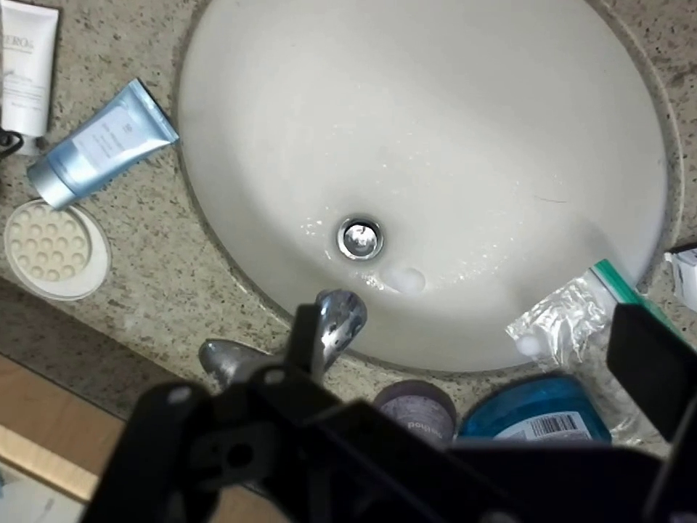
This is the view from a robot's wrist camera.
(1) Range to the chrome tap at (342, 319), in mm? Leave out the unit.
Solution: 397
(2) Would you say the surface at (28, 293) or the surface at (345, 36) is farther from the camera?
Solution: surface at (28, 293)
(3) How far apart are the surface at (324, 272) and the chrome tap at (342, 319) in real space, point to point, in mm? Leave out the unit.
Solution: 82
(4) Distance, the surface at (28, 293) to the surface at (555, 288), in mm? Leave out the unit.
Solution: 466
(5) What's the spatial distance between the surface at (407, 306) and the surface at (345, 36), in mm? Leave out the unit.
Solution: 227
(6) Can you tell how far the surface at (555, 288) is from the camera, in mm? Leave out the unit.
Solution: 449
